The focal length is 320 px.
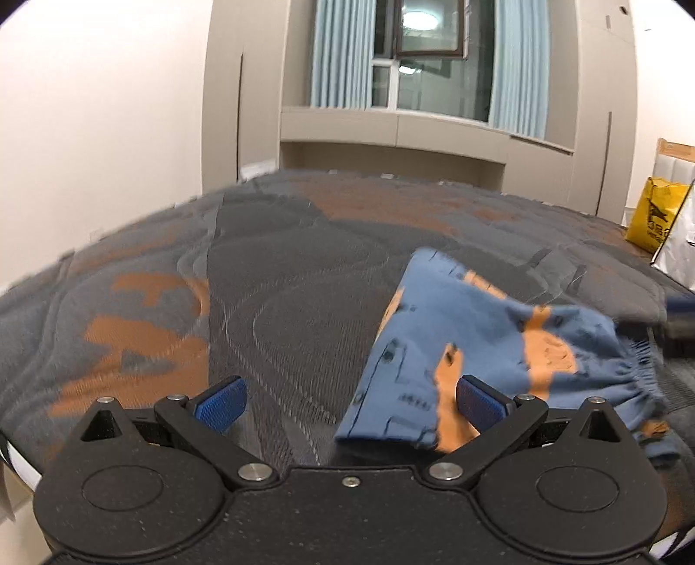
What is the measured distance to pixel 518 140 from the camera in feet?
5.23

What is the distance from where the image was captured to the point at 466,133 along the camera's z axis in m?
1.62

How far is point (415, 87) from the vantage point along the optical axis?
2158 mm

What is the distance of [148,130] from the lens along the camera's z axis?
126.9cm

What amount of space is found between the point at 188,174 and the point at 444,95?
2046 mm

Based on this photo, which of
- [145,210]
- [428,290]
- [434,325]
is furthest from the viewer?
[145,210]

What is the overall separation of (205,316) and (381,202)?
600 mm

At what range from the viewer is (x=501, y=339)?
0.20 metres

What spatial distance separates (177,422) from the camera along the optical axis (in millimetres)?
76

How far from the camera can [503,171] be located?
1706mm

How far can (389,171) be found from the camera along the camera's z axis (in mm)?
2102

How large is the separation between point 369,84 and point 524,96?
115.4 cm

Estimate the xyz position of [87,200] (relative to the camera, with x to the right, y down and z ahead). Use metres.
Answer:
(-1.169, -0.434, 1.011)

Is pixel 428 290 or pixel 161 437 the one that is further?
pixel 428 290

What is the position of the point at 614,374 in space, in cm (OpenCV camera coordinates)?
(18.2, 5.2, 16.7)

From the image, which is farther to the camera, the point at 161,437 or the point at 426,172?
the point at 426,172

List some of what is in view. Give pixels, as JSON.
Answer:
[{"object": "white bag", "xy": [682, 257]}, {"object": "yellow bag", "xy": [656, 217]}]

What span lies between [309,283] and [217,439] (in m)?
0.27
